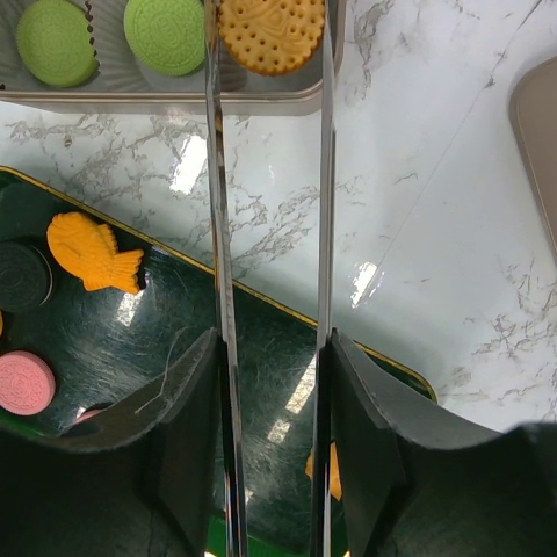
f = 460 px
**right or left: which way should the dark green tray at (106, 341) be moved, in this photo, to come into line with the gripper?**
right

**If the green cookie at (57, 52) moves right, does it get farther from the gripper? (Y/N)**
N

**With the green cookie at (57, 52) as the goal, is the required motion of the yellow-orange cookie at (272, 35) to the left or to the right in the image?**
left

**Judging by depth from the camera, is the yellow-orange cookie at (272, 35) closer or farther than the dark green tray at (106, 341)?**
closer

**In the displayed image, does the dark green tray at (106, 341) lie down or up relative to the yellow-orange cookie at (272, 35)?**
down

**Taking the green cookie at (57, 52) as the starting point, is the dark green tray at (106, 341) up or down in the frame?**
down

